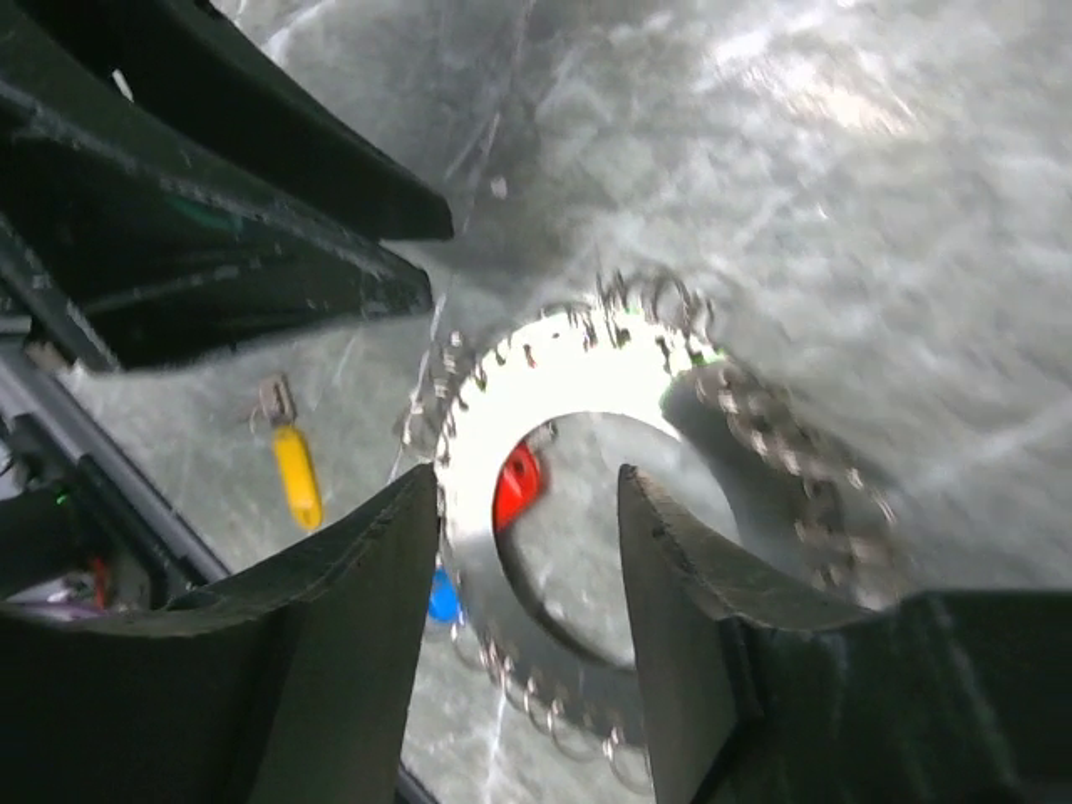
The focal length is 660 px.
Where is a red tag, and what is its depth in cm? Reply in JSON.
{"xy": [520, 489], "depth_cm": 21.8}
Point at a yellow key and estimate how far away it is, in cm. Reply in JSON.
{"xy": [288, 443], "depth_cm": 29.5}
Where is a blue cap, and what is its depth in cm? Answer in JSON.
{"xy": [444, 607], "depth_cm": 25.9}
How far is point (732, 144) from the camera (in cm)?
16.3
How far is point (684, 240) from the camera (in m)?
0.18
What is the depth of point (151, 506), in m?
0.41
